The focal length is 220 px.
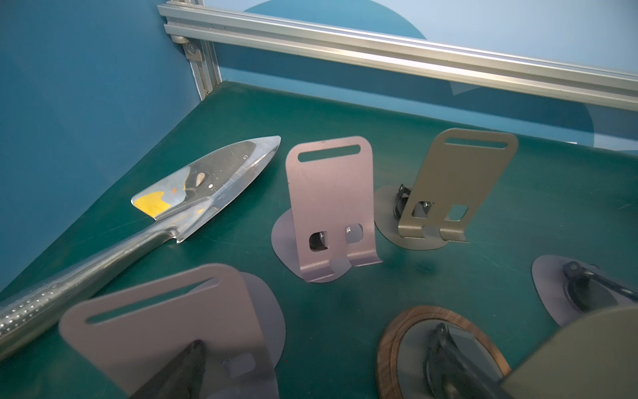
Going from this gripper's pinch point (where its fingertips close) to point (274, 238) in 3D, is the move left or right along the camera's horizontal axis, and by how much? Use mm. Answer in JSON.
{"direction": "left", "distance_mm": 36}

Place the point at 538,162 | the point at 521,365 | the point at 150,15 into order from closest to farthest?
the point at 521,365
the point at 150,15
the point at 538,162

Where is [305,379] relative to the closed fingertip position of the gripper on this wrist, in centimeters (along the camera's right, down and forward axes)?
(-0.5, 4.6, 5.3)

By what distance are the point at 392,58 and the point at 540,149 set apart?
0.863 ft

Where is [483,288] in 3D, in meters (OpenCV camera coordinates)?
(0.148, 0.054, 0.196)

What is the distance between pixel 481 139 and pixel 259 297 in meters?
0.186

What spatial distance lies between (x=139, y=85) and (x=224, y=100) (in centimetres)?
10.5

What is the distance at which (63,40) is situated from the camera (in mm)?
209

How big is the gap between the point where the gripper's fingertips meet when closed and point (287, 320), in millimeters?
78

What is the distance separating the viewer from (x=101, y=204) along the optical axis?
21.5 centimetres

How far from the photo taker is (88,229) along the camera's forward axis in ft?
0.649

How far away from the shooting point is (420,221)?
18.4 centimetres

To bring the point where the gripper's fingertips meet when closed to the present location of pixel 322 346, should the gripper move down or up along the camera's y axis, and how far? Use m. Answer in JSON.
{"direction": "down", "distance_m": 0.032}

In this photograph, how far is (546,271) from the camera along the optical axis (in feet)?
0.686

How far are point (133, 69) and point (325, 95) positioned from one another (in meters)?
0.262

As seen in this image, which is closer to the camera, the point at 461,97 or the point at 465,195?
the point at 465,195

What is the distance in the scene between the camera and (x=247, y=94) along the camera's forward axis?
0.368m

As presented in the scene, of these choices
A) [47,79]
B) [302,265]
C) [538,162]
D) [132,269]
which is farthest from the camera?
[538,162]

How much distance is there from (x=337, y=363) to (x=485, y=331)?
121mm

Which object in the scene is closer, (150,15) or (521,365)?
(521,365)

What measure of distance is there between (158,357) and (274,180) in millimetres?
195

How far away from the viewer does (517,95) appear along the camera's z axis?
1.031 ft

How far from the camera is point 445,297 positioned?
189 mm

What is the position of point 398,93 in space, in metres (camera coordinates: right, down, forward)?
(0.131, -0.187, 0.347)

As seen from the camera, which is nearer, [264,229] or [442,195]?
[442,195]

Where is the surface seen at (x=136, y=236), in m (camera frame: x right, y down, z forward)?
(-0.144, 0.011, 0.180)

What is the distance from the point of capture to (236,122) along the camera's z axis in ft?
1.035
